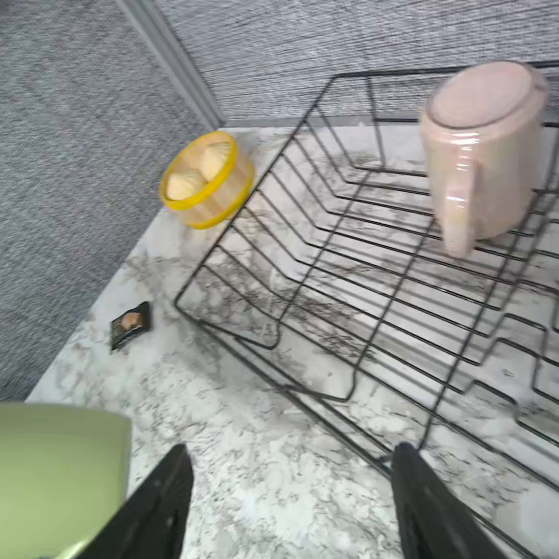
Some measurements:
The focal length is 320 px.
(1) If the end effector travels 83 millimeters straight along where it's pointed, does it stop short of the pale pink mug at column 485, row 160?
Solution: yes
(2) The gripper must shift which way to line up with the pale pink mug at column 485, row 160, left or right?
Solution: Hmm, right.
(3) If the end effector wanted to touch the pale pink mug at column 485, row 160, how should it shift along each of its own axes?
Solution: It's 144 millimeters to the right, 55 millimeters up and 193 millimeters forward.
